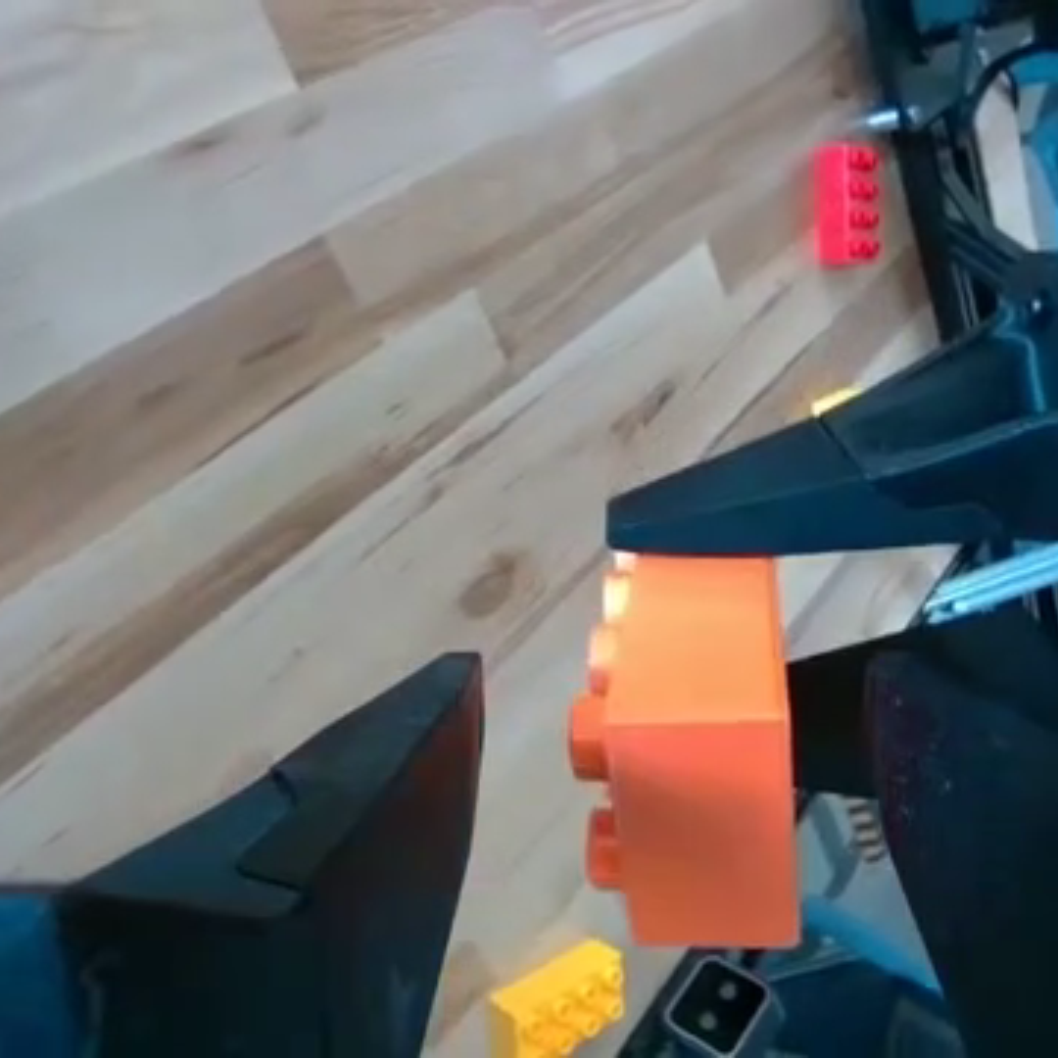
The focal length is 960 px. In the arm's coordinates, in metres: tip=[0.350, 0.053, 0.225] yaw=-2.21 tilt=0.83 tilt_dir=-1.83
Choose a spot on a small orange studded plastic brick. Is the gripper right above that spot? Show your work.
Small orange studded plastic brick: pixel (677, 718)
Where the gripper would land: (691, 703)
Gap right in the picture ≈ -0.009 m
Gap up in the picture ≈ 0.001 m
Picture right, in the arm's axes = (cos(yaw), sin(yaw)) = (cos(-2.21), sin(-2.21)) = (-0.597, -0.803)
Picture up, in the arm's axes = (-sin(yaw), cos(yaw)) = (0.803, -0.597)
Move = gap right × picture right + gap up × picture up = -0.009 × (-0.597, -0.803) + 0.001 × (0.803, -0.597) = (0.006, 0.007) m
New position = tip + move = (0.350, 0.053) + (0.006, 0.007) = (0.356, 0.060) m
Length of the move = √(0.006² + 0.007²) = 0.009 m
Lined up (within 0.02 m)? 0.009 < 0.02, so yes
